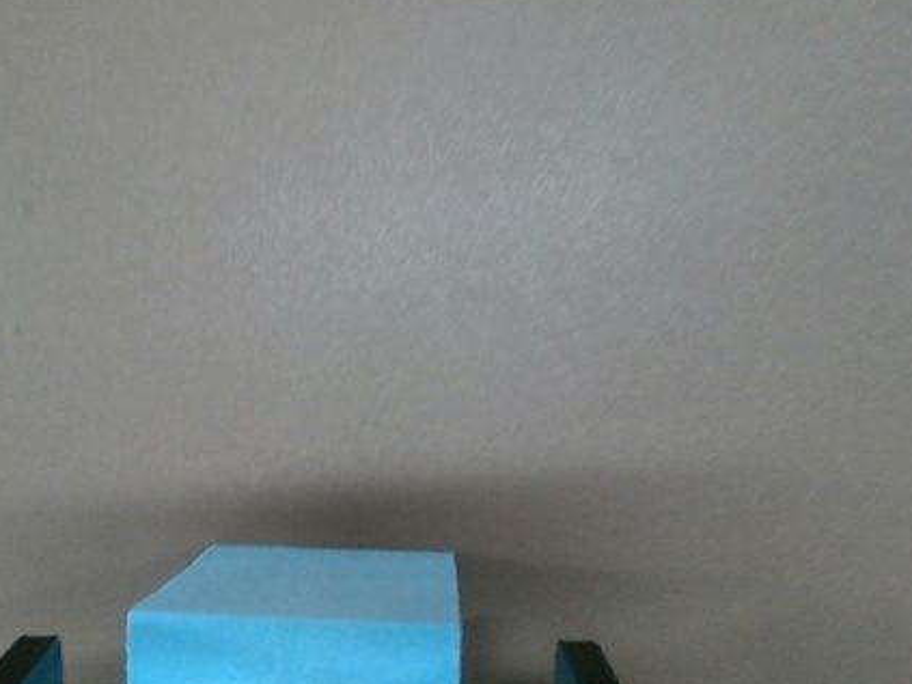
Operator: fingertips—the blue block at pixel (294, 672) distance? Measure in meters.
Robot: About 0.025 meters.
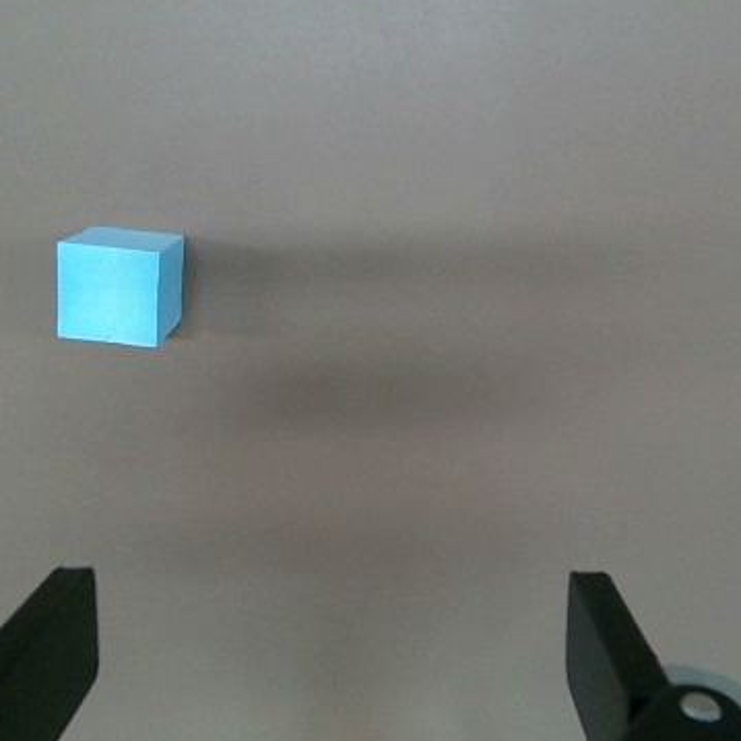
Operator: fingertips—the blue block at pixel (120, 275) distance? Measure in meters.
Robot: About 0.350 meters.
